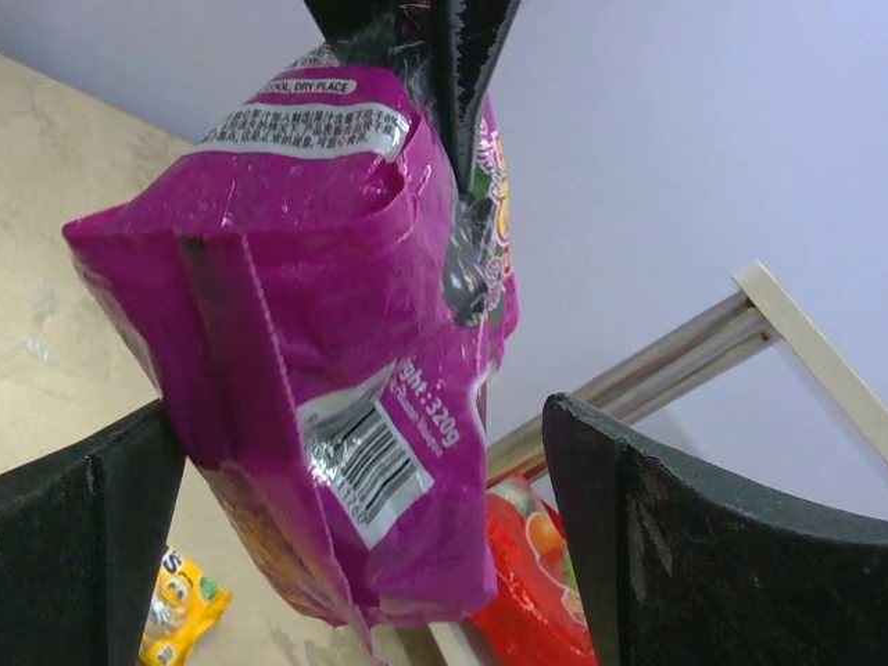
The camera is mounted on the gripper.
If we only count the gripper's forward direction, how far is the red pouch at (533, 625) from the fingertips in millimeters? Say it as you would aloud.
Sixteen millimetres.
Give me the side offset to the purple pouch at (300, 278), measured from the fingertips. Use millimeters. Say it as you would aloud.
Ten millimetres left.
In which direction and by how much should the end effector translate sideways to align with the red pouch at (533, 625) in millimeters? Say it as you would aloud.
One hundred five millimetres right.
